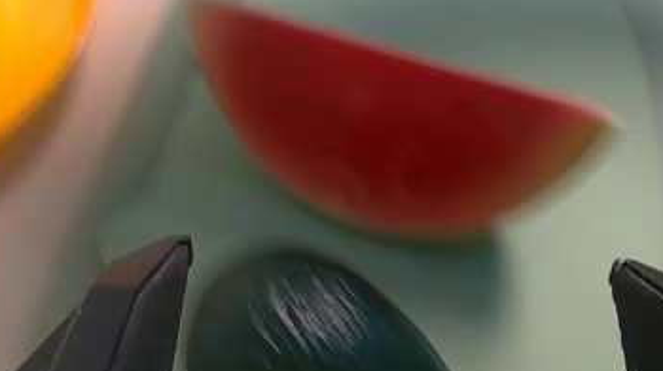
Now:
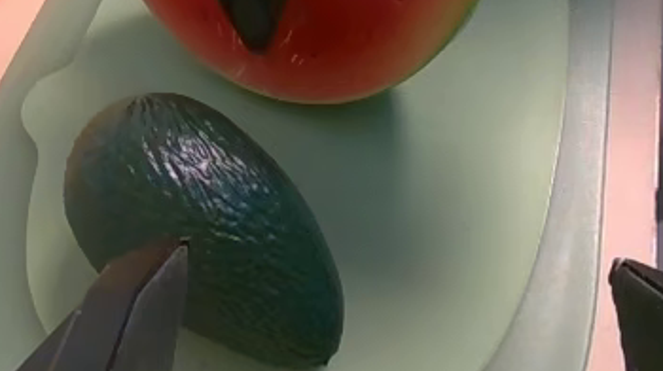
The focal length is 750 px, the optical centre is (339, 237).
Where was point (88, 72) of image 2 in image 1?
[163, 206]
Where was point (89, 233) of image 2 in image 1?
out of view
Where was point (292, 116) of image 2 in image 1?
[381, 248]
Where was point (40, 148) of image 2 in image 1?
hidden
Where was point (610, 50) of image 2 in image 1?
out of view
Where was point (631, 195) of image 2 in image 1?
out of view
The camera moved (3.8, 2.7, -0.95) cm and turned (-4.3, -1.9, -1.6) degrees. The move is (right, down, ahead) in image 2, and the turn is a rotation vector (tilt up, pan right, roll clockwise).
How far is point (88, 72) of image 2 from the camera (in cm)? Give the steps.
Match in image 1: (163, 206)
Lens distortion: small
With the camera's turn undone = (163, 206) rotated by (4.3, 1.9, 1.6) degrees = (190, 145)
Shift in x = 190 - 88 = 102 px
Pixels from centre = 190 - 339 = -149 px
Depth = (focal length * move right - pixels from centre * move ahead) / shift = (750 * 3.8 - (-149) * (-0.95)) / 102 = (2850 - 141.55) / 102 = 2708.45 / 102 = 26.6 cm
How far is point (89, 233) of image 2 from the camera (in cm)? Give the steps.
Match in image 1: out of view, so can't triangulate
Depth by eye ~ 18.6 cm
